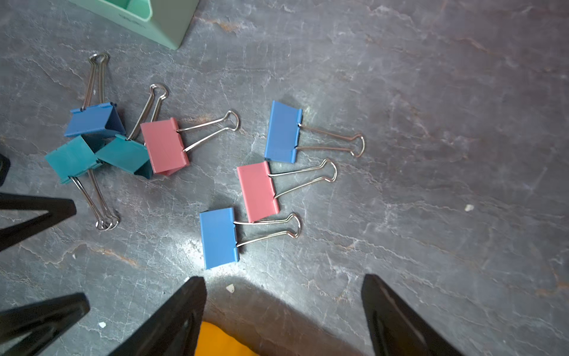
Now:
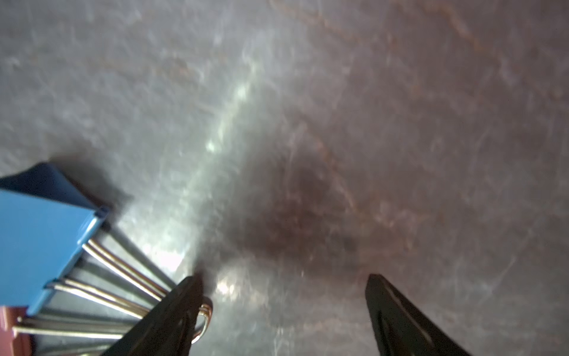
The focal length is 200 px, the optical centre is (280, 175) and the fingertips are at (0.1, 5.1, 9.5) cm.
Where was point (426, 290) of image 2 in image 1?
[482, 186]
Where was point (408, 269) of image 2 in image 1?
[467, 172]
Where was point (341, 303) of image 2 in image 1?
[425, 191]
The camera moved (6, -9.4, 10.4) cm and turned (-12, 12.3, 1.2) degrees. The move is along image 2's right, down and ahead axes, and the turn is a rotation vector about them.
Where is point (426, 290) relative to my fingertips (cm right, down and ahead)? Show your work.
Match in image 1: (482, 186)
Lens distortion: small
Without the rotation = (482, 186) rotated by (12, -12.3, -1.2) degrees = (411, 142)
Shift in y = 142 − 290 = -148 px
Pixels from centre = 142 − 175 = -33 px
Depth = (focal length × move down − pixels from centre × move ahead) ÷ shift = (200 × (-9.4) − (-33) × 10.4) ÷ (-148) = (-1880 − (-343.2)) ÷ (-148) = -1536.8 ÷ (-148) = 10.4 cm
Right of the camera ≈ 7.6 cm
Down from the camera ≈ 5.6 cm
From the fingertips = (right, down, depth) − fingertips = (7.6, 5.6, 10.4) − (0.1, 5.1, 9.5) = (7.5, 0.5, 0.9) cm
Is that point where the fingertips would close? no
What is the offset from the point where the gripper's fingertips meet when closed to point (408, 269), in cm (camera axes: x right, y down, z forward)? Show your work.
Match in image 1: (467, 172)
Lens distortion: small
Without the rotation = (467, 172) rotated by (12, -12.3, -1.2) degrees = (402, 130)
Shift in y = 130 − 269 = -139 px
Pixels from centre = 130 − 175 = -45 px
Depth = (focal length × move down − pixels from centre × move ahead) ÷ shift = (200 × (-9.4) − (-45) × 10.4) ÷ (-139) = (-1880 − (-468)) ÷ (-139) = -1412 ÷ (-139) = 10.2 cm
Right of the camera ≈ 6.6 cm
Down from the camera ≈ 4.4 cm
From the fingertips = (right, down, depth) − fingertips = (6.6, 4.4, 10.2) − (0.1, 5.1, 9.5) = (6.5, -0.7, 0.7) cm
Is that point where the fingertips would close? no
